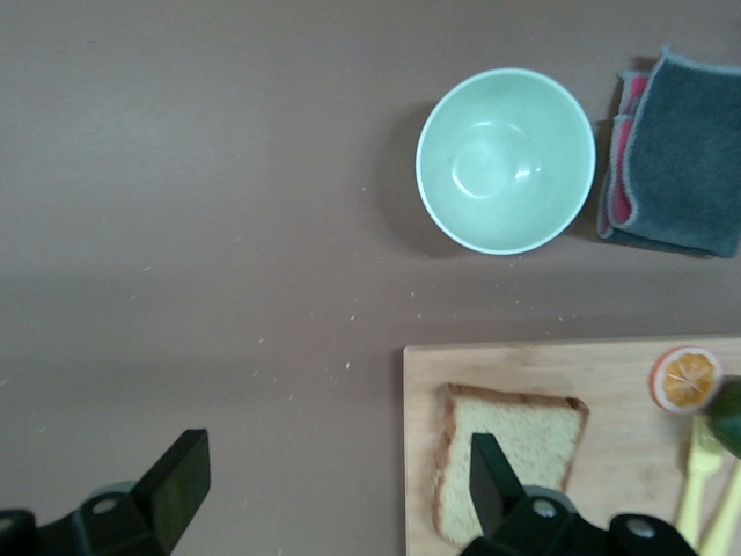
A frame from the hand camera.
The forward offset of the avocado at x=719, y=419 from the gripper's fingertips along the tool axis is 17 centimetres.
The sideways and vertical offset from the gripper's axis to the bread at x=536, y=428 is 14 centimetres to the right and 8 centimetres down.
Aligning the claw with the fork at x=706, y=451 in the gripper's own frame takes 29 centimetres to the right and 11 centimetres down.
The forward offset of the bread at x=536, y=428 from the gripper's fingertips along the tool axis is 18 centimetres.
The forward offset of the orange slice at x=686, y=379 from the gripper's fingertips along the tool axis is 19 centimetres.
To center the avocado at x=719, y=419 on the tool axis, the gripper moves 28 centimetres to the right and 7 centimetres down.
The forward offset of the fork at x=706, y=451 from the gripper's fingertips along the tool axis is 19 centimetres.
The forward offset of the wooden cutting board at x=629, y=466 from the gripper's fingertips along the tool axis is 20 centimetres.
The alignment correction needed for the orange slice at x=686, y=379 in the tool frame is 27 centimetres to the right and 4 centimetres down.
